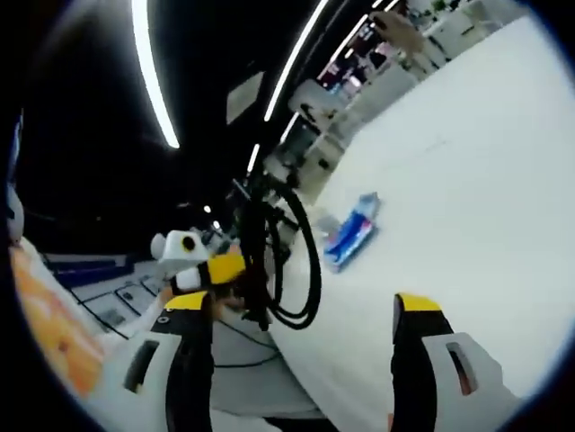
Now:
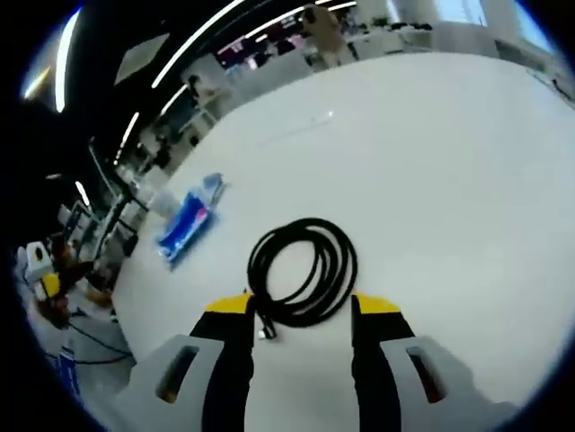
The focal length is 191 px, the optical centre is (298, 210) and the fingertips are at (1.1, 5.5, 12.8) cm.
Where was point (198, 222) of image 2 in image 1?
[363, 233]
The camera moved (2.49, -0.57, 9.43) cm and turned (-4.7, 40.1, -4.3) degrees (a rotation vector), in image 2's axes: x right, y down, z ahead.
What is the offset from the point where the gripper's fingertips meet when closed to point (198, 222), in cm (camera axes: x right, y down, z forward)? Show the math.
Match in image 1: (363, 233)
Lens distortion: too large to triangulate
Estimated depth ≈ 29.6 cm
Right of the camera ≈ -17.2 cm
Down from the camera ≈ 2.2 cm
From the fingertips = (right, down, depth) − fingertips = (-17.2, 2.2, 29.6) − (1.1, 5.5, 12.8) = (-18.3, -3.3, 16.8) cm
Is that point where the fingertips would close? no
